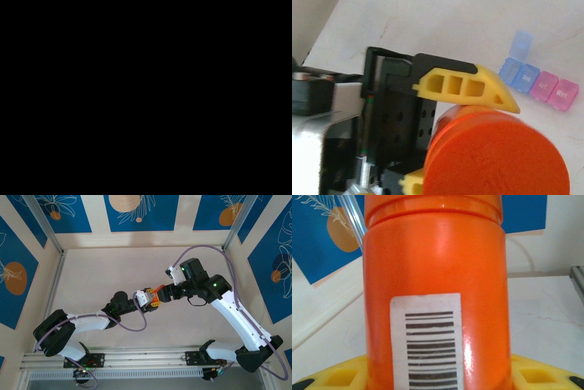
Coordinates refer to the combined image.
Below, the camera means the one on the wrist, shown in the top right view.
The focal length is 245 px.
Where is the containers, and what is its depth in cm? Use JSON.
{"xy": [540, 84], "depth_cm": 34.4}
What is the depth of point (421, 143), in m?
0.196
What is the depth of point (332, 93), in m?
0.119
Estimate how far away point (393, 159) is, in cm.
17.8
